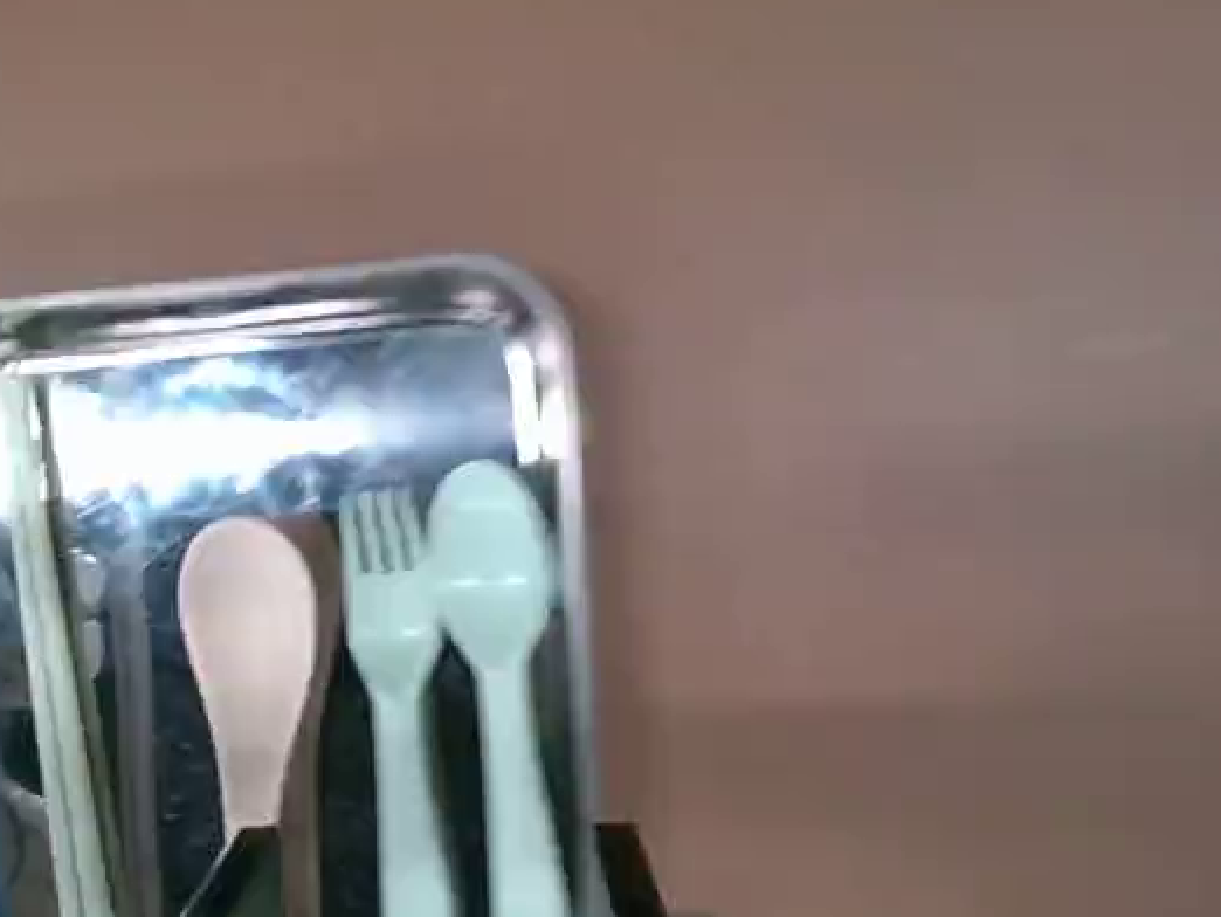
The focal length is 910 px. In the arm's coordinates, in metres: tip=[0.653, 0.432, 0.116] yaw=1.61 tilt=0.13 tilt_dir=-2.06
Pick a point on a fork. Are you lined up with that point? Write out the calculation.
Fork: at (391, 628)
Going straight down, the gripper lands at: (500, 718)
Gap right in the picture ≈ -0.030 m
Gap up in the picture ≈ 0.025 m
Picture right, in the arm's axes = (cos(yaw), sin(yaw)) = (cos(1.61), sin(1.61)) = (-0.039, 0.999)
Picture up, in the arm's axes = (-sin(yaw), cos(yaw)) = (-0.999, -0.039)
Move = gap right × picture right + gap up × picture up = -0.030 × (-0.039, 0.999) + 0.025 × (-0.999, -0.039) = (-0.024, -0.031) m
Target = tip + move = (0.653, 0.432) + (-0.024, -0.031) = (0.629, 0.401) m
Length of the move = √((-0.024)² + (-0.031)²) = 0.039 m
Lined up (within 0.02 m)? 0.039 ≥ 0.02, so no
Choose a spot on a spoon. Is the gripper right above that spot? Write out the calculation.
Spoon: at (485, 527)
Going straight down, the gripper lands at: (500, 718)
Gap right in the picture ≈ -0.004 m
Gap up in the picture ≈ 0.053 m
Picture right, in the arm's axes = (cos(yaw), sin(yaw)) = (cos(1.61), sin(1.61)) = (-0.039, 0.999)
Picture up, in the arm's axes = (-sin(yaw), cos(yaw)) = (-0.999, -0.039)
Move = gap right × picture right + gap up × picture up = -0.004 × (-0.039, 0.999) + 0.053 × (-0.999, -0.039) = (-0.053, -0.006) m
Target = tip + move = (0.653, 0.432) + (-0.053, -0.006) = (0.600, 0.426) m
Length of the move = √((-0.053)² + (-0.006)²) = 0.053 m
Lined up (within 0.02 m)? 0.053 ≥ 0.02, so no
